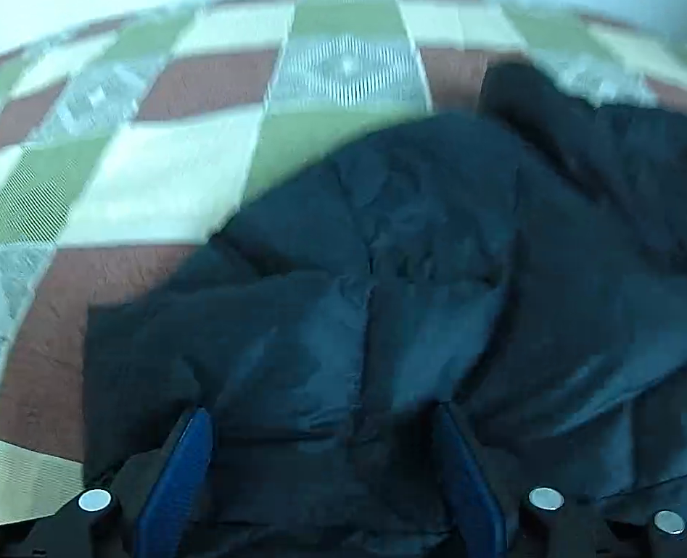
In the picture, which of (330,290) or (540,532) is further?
(330,290)

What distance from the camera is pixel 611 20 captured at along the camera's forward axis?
396 mm

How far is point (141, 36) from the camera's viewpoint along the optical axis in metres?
0.37

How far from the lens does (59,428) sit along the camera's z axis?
0.14m

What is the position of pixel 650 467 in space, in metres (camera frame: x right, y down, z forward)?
(0.091, 0.053, 0.101)

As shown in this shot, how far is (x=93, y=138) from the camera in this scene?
255mm

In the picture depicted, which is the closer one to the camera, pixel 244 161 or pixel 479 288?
pixel 479 288

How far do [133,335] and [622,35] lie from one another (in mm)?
522

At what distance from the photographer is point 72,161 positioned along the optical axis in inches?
9.51

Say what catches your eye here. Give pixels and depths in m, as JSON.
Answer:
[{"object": "dark navy puffer jacket", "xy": [574, 267], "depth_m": 0.140}, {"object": "checked bedspread", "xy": [30, 181], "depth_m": 0.234}]

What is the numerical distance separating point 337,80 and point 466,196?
0.16 metres

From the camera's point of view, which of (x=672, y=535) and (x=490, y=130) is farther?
(x=490, y=130)

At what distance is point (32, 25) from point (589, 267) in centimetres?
71.9

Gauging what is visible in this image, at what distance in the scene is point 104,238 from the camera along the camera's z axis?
0.20m

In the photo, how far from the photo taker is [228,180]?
21.4 cm

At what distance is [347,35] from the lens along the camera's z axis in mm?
321

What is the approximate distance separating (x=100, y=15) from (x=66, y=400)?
0.55 meters

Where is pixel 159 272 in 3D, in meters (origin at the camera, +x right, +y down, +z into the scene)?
(-0.078, -0.004, 0.181)
